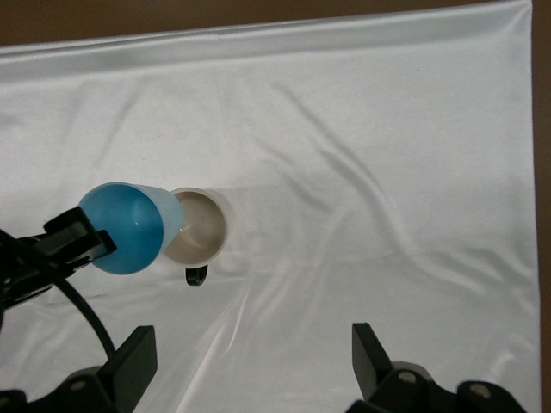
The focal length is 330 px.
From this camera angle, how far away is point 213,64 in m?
0.457

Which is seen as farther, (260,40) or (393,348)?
(393,348)

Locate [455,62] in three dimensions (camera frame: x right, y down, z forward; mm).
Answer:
(243, -198, 450)

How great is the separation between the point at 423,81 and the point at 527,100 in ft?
0.475

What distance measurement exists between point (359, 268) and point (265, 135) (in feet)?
0.758

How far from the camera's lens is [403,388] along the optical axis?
0.099m

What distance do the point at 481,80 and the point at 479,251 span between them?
238mm

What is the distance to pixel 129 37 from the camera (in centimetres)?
45.6

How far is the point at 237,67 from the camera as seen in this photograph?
0.456m

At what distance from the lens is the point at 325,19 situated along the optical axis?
449mm

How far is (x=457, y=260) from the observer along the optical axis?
472mm

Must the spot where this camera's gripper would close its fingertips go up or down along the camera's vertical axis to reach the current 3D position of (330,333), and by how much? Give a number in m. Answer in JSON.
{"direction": "down", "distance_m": 0.124}

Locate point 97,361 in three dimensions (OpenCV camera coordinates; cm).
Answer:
(-27.3, 23.4, 50.0)

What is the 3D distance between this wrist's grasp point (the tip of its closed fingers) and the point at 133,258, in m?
0.176

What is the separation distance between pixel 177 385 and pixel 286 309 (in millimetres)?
204

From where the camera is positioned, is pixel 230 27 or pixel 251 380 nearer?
pixel 230 27

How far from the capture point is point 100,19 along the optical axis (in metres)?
0.456

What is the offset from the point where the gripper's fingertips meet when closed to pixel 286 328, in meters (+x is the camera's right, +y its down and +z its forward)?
(0.024, 0.117, 0.323)

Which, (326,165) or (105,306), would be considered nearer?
(326,165)

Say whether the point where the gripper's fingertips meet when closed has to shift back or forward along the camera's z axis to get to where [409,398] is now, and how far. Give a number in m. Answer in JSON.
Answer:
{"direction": "back", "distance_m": 0.069}

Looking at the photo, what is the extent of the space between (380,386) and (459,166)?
1.436 ft

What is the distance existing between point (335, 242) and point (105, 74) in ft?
1.312

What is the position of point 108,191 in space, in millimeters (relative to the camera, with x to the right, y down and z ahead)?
(-155, -15, 302)

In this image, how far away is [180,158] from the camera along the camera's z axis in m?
0.469

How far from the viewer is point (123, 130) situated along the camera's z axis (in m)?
0.468
